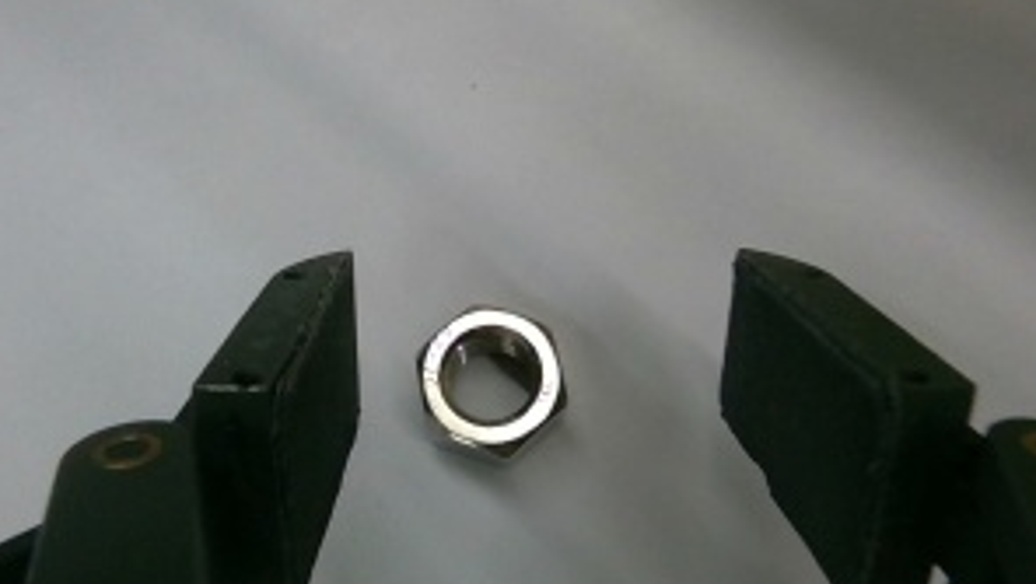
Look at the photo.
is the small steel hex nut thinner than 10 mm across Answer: nope
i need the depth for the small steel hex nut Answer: Estimated at 119 mm.
